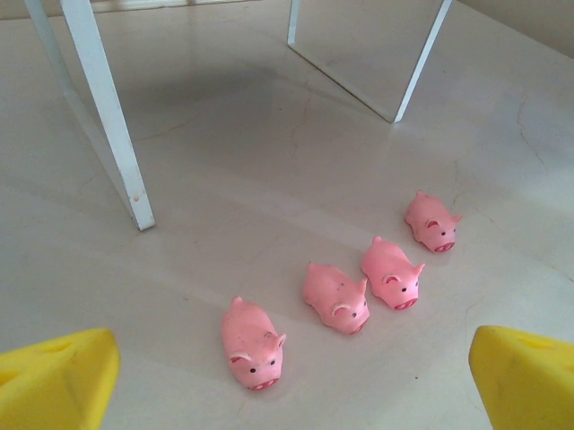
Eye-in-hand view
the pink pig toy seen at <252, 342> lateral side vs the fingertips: Left
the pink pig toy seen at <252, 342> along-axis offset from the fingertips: 2.8 inches
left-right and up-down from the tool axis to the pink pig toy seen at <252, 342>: 0.8 inches left, then 2.8 inches down
